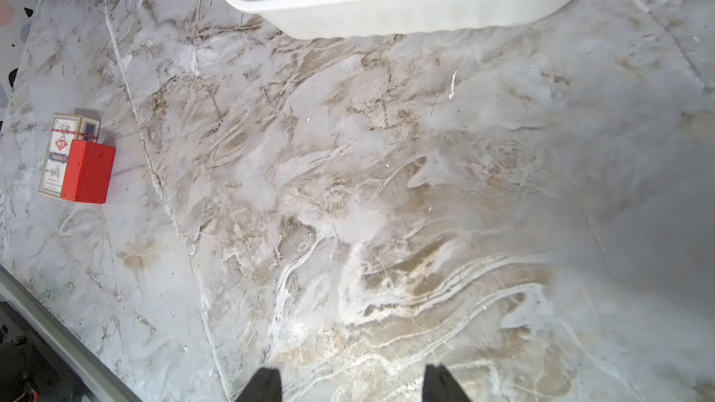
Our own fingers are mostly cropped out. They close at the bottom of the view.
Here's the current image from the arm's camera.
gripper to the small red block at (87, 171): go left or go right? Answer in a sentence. For alignment with the small red block at (87, 171), the direction of travel is left.
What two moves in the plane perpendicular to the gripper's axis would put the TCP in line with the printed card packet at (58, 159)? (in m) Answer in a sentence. In the gripper's own frame, pointing the fingers straight at the printed card packet at (58, 159) calls for a shift of 0.334 m to the left and 0.057 m down.
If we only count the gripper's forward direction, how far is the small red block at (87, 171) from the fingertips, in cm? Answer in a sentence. Looking down the gripper's axis, the fingertips are behind the small red block at (87, 171) by 26.0 cm.
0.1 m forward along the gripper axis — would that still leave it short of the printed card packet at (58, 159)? Yes.
